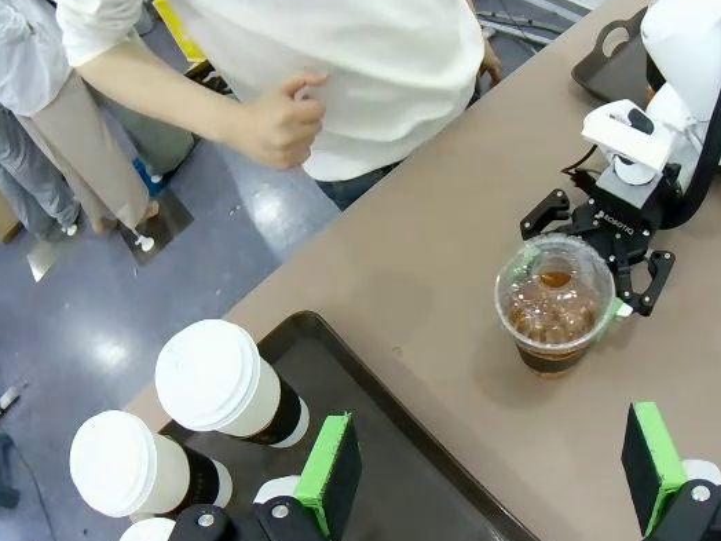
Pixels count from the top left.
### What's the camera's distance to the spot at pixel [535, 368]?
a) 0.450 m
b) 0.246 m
a) 0.450 m

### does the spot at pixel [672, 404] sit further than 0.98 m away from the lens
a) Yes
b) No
b) No

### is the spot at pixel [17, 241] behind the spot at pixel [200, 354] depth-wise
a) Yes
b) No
a) Yes

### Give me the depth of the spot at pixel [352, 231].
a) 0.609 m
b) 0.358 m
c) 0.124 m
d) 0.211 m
a) 0.609 m

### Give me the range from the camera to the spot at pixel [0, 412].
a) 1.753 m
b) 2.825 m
a) 1.753 m

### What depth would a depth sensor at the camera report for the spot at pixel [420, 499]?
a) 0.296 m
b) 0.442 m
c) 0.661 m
b) 0.442 m

